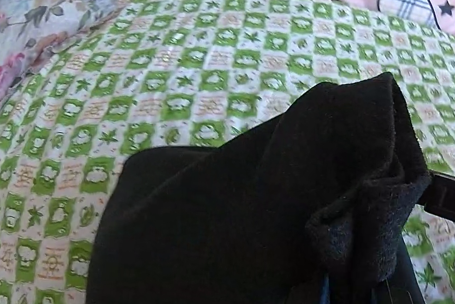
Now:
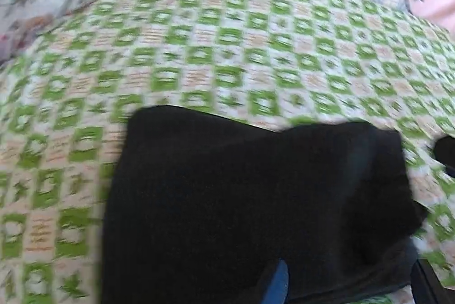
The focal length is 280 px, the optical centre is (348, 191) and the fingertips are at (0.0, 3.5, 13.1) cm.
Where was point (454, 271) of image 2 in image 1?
out of view
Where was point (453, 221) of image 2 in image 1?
out of view
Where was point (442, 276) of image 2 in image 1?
out of view
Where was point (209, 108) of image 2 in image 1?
[220, 140]
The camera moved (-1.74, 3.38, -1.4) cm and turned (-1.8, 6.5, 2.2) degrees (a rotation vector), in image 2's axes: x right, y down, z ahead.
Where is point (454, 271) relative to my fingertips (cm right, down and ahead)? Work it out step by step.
Same point in image 1: out of view, so can't triangulate
Depth by eye ≈ 27.0 cm
Right of the camera ≈ 11.0 cm
Down from the camera ≈ 8.3 cm
From the fingertips = (right, down, depth) - fingertips = (11.0, 8.3, 27.0) - (0.0, 3.5, 13.1) = (11.0, 4.8, 13.9) cm
Would closing now pinch that exact spot? no
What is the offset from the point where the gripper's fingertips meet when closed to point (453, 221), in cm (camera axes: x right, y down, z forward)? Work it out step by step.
Same point in image 1: out of view, so can't triangulate
Depth by eye ≈ 30.8 cm
Right of the camera ≈ 12.1 cm
Down from the camera ≈ 3.5 cm
From the fingertips = (right, down, depth) - fingertips = (12.1, 3.5, 30.8) - (0.0, 3.5, 13.1) = (12.1, 0.0, 17.7) cm
Would closing now pinch that exact spot? no
